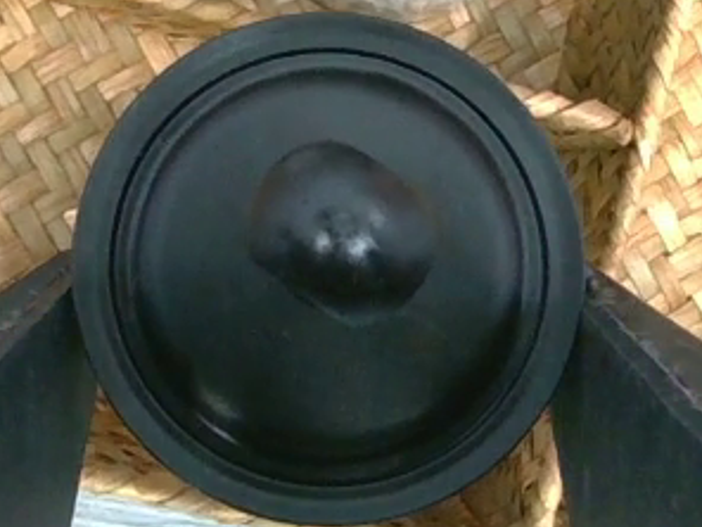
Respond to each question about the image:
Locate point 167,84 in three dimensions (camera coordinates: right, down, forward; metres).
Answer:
(-0.022, -0.021, 0.119)

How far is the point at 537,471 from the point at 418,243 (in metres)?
0.09

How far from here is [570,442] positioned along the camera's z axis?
13.4 centimetres

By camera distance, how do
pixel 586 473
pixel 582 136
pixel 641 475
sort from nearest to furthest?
pixel 641 475
pixel 586 473
pixel 582 136

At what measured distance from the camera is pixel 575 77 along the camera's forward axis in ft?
0.74

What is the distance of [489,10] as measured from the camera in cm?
23.4

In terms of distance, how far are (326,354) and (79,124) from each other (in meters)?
0.13

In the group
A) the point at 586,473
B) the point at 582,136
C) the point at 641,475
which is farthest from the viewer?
the point at 582,136

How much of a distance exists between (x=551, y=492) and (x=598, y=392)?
0.07 metres

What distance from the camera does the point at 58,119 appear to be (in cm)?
22.5

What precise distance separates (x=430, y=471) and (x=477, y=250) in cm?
2.7

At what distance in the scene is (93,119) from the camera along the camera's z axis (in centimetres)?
22.6

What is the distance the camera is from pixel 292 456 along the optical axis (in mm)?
123

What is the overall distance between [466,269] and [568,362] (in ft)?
0.07

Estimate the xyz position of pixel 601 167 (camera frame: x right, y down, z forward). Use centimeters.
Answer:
(4.7, -1.9, 19.5)

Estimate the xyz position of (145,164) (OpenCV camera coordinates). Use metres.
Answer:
(-0.024, -0.012, 0.120)

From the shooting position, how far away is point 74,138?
22.6 centimetres

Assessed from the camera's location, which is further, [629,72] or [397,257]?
[629,72]

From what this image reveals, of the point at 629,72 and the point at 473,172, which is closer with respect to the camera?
the point at 473,172

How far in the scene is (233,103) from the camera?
0.12 m

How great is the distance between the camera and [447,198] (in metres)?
0.12

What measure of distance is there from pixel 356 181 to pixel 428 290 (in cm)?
1.7
